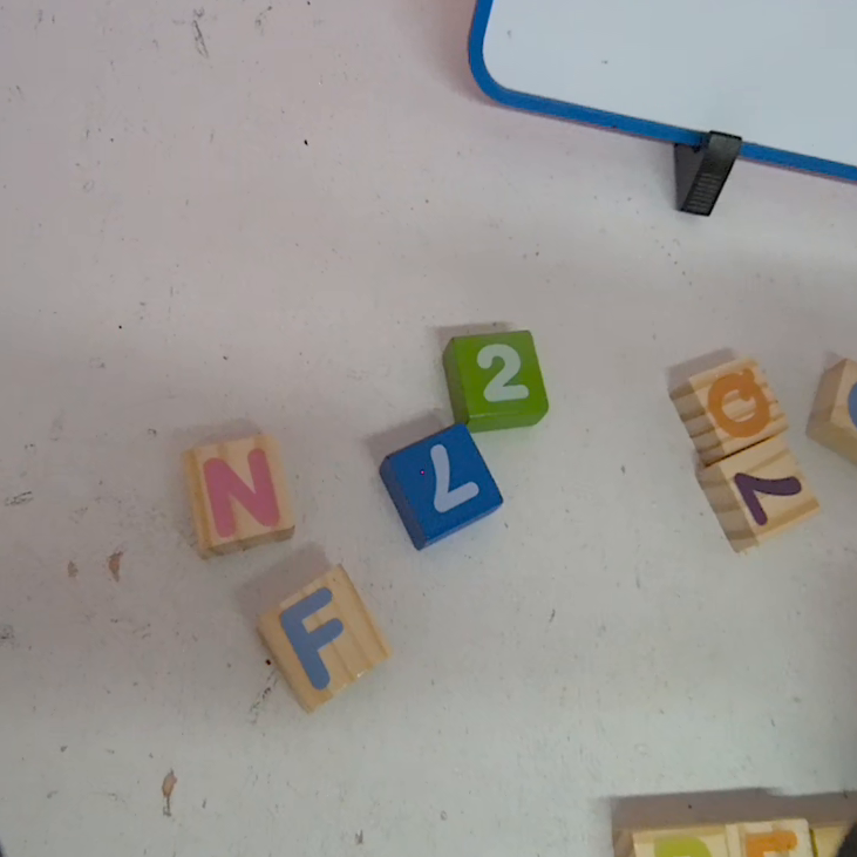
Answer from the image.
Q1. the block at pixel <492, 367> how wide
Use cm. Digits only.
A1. 3.3

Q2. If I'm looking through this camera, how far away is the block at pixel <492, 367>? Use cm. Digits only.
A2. 26.9

